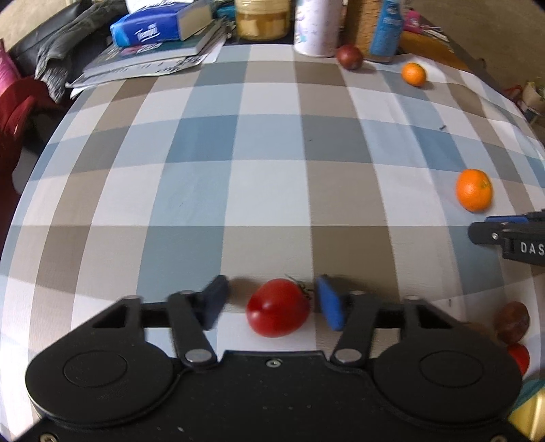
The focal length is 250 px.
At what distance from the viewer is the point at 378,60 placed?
312 mm

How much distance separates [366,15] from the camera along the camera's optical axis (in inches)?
9.96

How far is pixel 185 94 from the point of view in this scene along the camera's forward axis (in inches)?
10.56

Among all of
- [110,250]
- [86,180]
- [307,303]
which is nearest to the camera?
[307,303]

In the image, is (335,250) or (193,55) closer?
(335,250)

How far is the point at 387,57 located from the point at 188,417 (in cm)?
44.6

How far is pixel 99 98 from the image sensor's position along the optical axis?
0.282m

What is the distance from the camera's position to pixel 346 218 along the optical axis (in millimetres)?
193

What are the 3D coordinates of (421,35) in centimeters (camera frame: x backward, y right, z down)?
(-38.9, 33.8, -43.0)

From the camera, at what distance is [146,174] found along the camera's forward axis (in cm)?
21.2

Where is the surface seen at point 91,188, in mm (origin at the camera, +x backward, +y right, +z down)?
(-205, -185, -34)

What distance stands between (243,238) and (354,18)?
351mm

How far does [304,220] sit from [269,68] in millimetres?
230

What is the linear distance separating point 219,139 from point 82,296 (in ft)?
0.623

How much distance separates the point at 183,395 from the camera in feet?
0.148

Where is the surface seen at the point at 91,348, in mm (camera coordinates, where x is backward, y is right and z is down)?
(-51, -53, 36)

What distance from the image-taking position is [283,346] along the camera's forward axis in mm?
150

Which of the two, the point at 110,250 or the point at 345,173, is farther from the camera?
the point at 345,173

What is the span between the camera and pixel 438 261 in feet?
0.577

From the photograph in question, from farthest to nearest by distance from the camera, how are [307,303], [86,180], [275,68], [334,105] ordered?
[275,68], [334,105], [86,180], [307,303]

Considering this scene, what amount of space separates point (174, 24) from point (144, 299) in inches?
15.31

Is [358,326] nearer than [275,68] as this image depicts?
Yes

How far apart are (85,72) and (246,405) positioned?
54.2 cm
